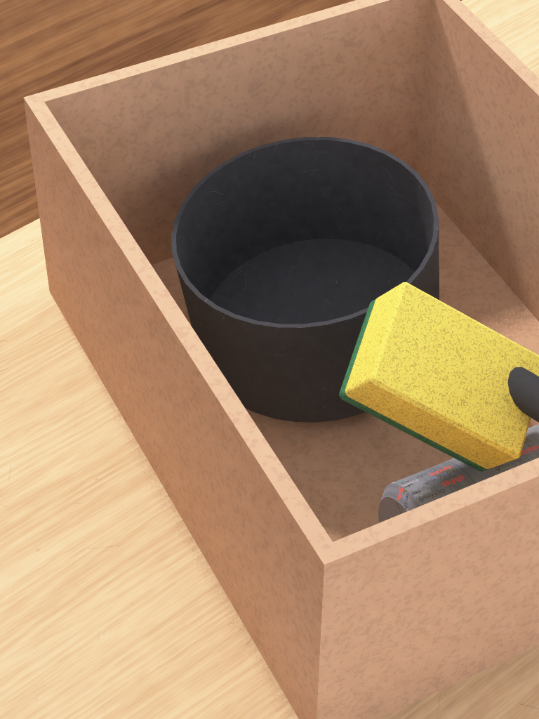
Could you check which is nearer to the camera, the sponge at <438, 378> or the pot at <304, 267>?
the sponge
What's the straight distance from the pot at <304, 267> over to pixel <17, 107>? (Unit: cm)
roughly 52.3 centimetres
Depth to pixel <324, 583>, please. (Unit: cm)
roughly 77.1 centimetres
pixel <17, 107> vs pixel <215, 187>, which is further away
pixel <17, 107>
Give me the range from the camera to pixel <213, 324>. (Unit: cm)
roughly 99.3 centimetres
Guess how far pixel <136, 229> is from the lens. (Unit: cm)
roughly 111.1 centimetres
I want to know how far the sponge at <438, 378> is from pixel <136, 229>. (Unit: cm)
roughly 31.7 centimetres
